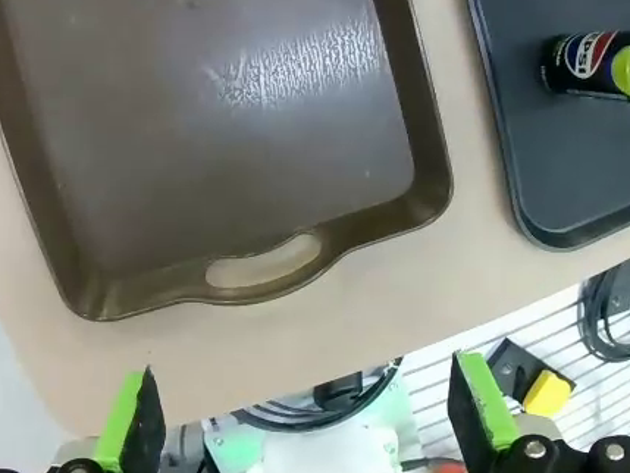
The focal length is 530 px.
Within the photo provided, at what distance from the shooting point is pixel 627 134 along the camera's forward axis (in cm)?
40.3

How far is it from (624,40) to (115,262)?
374mm

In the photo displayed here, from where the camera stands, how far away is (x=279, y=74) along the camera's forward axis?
1.132ft

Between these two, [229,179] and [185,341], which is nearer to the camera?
[229,179]

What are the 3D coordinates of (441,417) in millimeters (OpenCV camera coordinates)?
(159, 228, 627)

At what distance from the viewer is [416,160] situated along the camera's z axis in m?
0.376

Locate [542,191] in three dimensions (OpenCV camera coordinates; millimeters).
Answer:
(185, -36, 403)

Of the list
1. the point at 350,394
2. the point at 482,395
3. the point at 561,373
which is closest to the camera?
the point at 482,395

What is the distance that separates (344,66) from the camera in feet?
1.149

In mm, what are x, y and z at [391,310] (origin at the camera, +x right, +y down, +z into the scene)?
(61, 59, 413)

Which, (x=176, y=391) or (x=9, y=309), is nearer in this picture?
(x=9, y=309)

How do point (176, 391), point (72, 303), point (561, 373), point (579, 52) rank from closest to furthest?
point (579, 52) → point (72, 303) → point (176, 391) → point (561, 373)

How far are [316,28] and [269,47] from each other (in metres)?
0.035

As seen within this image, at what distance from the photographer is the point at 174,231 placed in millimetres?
366

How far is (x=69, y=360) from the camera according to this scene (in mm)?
383

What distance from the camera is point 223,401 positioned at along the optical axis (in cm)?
41.6

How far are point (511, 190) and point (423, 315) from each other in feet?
0.400

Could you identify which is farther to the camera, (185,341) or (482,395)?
(185,341)

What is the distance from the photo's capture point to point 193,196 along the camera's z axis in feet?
1.183

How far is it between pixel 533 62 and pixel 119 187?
0.321 meters

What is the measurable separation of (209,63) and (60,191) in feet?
0.451

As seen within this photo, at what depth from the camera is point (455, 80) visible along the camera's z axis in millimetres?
367

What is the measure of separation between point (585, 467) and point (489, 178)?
32.4cm
